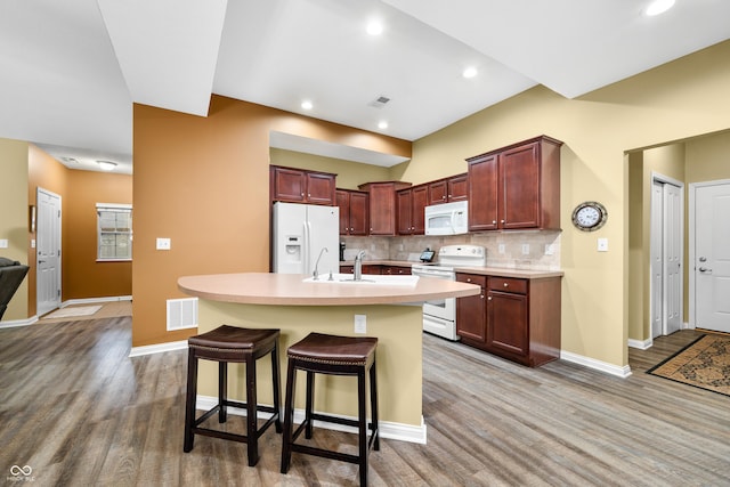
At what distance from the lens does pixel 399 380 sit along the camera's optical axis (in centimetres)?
196

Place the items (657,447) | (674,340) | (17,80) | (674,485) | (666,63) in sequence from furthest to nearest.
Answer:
(674,340)
(17,80)
(666,63)
(657,447)
(674,485)

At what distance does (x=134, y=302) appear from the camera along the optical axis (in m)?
3.37

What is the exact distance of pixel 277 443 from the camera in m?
1.92

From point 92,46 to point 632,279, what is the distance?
589 cm

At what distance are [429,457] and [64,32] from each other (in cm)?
408

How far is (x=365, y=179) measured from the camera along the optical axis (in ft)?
19.2

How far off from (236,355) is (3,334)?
484cm

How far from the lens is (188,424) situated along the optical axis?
5.90 ft

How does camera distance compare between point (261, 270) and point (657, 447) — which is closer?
point (657, 447)

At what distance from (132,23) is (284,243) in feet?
8.10

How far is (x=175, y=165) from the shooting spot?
354 cm

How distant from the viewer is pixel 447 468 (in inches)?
66.6

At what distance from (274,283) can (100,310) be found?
18.4 ft

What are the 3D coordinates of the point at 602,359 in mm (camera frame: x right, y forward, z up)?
(2317, 3074, -1134)

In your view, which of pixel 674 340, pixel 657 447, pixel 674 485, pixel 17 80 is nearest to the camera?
pixel 674 485

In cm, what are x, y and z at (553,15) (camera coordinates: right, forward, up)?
(128, 214, 155)

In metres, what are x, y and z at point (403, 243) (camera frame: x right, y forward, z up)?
(0.70, 5.75, 0.00)

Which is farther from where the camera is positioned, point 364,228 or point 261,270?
point 364,228

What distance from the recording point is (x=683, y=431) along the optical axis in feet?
6.64

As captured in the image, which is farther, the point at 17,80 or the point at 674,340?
the point at 674,340

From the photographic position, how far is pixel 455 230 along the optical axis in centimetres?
432

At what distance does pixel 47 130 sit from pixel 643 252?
310 inches
